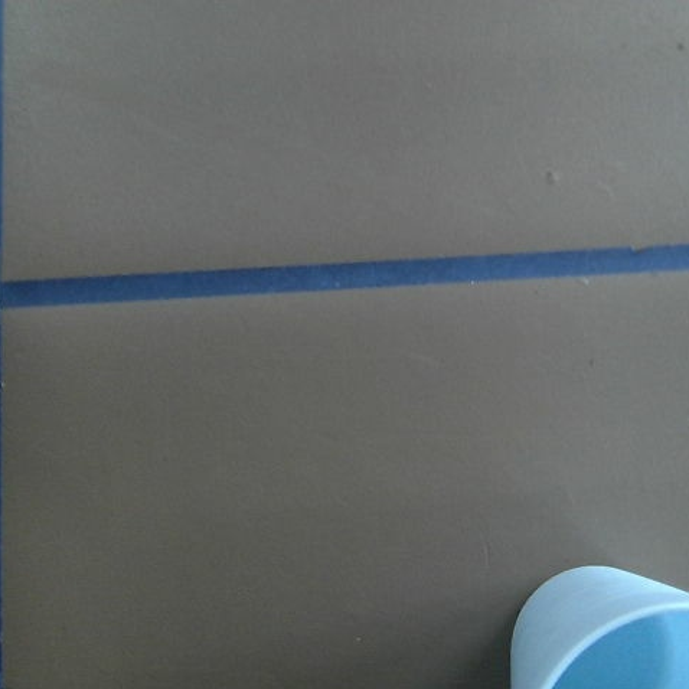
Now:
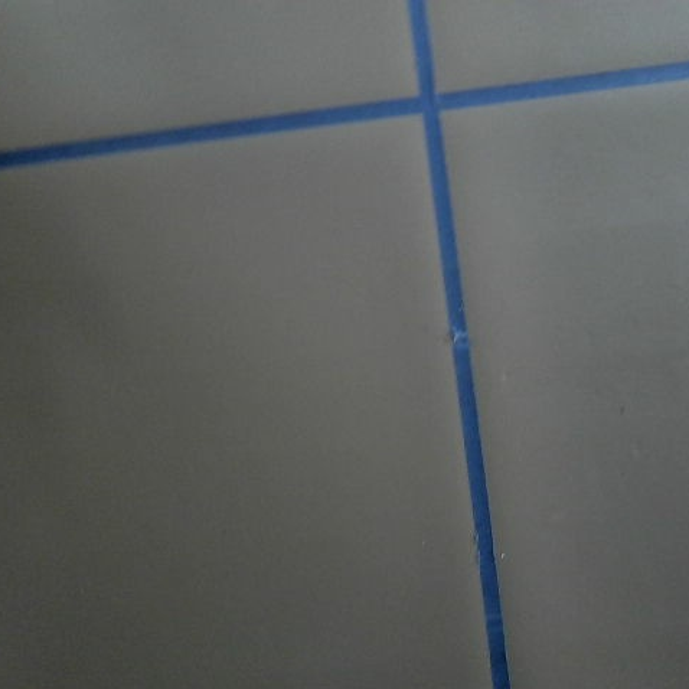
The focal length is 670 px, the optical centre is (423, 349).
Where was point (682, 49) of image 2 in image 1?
[371, 242]
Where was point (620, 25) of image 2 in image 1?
[278, 202]
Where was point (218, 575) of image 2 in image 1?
out of view
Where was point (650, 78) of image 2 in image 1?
[320, 283]
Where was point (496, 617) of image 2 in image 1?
out of view
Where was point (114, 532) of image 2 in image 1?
out of view
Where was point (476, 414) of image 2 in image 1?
out of view
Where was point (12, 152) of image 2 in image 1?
out of view
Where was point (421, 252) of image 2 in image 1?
out of view
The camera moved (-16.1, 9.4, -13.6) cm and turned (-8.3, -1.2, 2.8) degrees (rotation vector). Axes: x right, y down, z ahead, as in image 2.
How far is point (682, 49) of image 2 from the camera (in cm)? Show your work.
Match in image 1: (371, 242)
Lens distortion: small
Corrected for the turn = (371, 242) rotated by (8.3, 1.2, -2.8) degrees = (376, 142)
Shift in x = 376 - 682 = -306 px
Pixels from centre = 376 - 423 = -47 px
Depth = (focal length × move right - pixels from centre × move ahead) / shift = (670 × (-16.1) - (-47) × (-13.6)) / (-306) = (-10787 - 639.2) / (-306) = -11426.2 / (-306) = 37.3 cm
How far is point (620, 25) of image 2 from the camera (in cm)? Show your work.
Match in image 1: (278, 202)
Lens distortion: small
Corrected for the turn = (278, 202) rotated by (8.3, 1.2, -2.8) degrees = (277, 105)
Shift in x = 277 - 620 = -343 px
Pixels from centre = 277 - 423 = -146 px
Depth = (focal length × move right - pixels from centre × move ahead) / shift = (670 × (-16.1) - (-146) × (-13.6)) / (-343) = (-10787 - 1985.6) / (-343) = -12772.6 / (-343) = 37.2 cm
